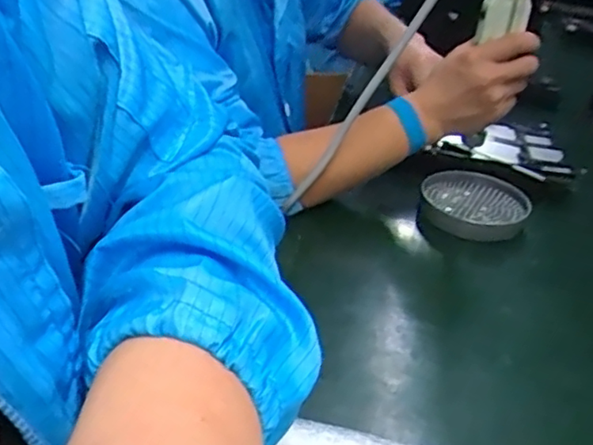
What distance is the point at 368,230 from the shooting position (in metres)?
0.685

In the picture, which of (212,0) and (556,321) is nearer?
(556,321)

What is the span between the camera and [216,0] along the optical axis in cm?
62.9

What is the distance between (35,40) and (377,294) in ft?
1.336

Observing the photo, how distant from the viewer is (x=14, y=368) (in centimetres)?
18.4

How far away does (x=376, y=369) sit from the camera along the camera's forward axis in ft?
1.566

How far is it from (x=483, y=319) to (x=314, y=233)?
0.195m

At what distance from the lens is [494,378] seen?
0.471 metres

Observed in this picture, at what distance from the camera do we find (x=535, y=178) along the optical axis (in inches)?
31.31

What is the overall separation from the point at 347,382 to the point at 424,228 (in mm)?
263

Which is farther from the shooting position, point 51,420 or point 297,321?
point 297,321

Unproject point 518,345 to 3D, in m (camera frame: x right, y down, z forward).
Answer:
(0.184, 0.102, 0.523)

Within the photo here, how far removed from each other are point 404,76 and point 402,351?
15.19 inches

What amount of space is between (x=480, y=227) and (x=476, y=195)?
8.7cm

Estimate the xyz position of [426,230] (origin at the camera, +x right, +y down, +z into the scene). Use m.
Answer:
(0.139, 0.009, 0.674)

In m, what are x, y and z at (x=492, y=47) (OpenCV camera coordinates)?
(0.210, -0.188, 0.673)

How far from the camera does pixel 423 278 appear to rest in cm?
61.1

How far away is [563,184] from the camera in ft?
2.648

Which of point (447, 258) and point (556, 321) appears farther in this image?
point (447, 258)

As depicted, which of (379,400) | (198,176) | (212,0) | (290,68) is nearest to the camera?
(198,176)

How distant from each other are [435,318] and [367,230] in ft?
0.528

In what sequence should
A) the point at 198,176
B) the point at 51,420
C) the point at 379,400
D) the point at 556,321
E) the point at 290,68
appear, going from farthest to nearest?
the point at 290,68
the point at 556,321
the point at 379,400
the point at 198,176
the point at 51,420

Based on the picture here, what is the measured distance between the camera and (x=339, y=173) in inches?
26.60
